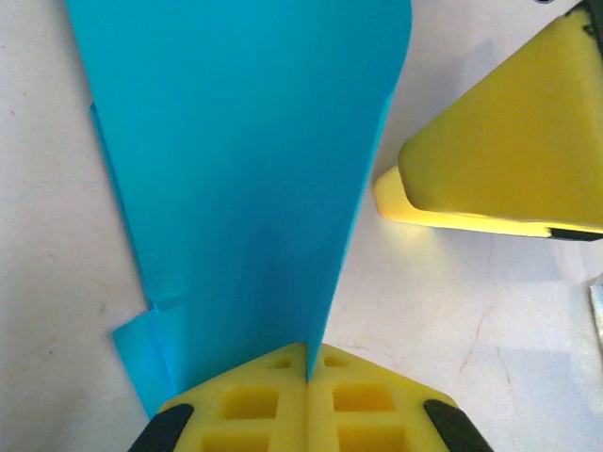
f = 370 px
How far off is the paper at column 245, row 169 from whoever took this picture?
Looks like 101 mm.
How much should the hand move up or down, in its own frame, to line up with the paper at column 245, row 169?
It's 42 mm up.
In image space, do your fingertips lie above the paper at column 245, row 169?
No.
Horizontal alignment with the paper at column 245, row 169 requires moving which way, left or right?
For the paper at column 245, row 169, it's left.
